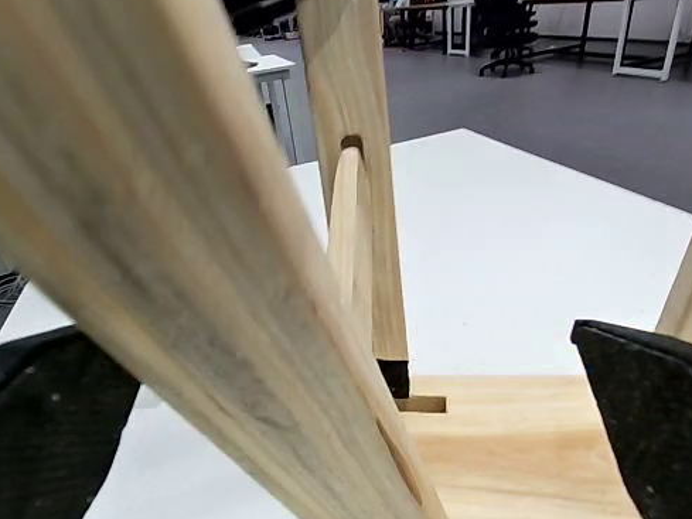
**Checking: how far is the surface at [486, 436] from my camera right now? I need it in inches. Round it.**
~8 in

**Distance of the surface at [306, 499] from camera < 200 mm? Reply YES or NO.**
YES

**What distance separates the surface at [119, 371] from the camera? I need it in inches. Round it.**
~3 in

